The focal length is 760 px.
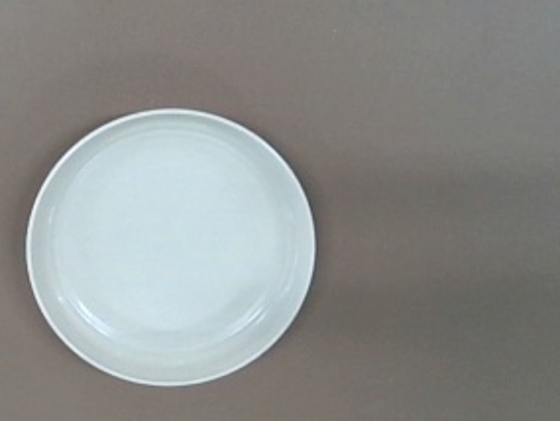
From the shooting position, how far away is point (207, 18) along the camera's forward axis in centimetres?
50.8

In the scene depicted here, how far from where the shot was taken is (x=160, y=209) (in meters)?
0.528

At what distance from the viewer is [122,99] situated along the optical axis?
0.511 meters

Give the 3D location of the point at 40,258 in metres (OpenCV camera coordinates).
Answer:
(-0.165, 0.033, 0.506)

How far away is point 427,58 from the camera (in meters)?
0.539

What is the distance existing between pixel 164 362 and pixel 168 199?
0.395ft

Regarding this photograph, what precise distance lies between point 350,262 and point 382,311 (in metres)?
0.046

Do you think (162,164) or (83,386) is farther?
(83,386)

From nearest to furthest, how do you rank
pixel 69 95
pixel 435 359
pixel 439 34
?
pixel 69 95, pixel 439 34, pixel 435 359

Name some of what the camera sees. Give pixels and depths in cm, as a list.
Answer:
- beige plate (171, 246): 53.7 cm

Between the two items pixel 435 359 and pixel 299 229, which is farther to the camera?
pixel 435 359

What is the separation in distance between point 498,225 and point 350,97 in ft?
0.471

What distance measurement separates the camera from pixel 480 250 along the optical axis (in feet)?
1.900

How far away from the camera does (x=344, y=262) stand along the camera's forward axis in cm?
56.5

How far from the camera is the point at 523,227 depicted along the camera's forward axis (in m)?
0.580

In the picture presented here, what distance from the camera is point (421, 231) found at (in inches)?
22.39

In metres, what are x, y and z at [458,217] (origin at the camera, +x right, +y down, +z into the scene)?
(0.124, 0.005, 0.571)

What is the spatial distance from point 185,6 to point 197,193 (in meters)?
0.126
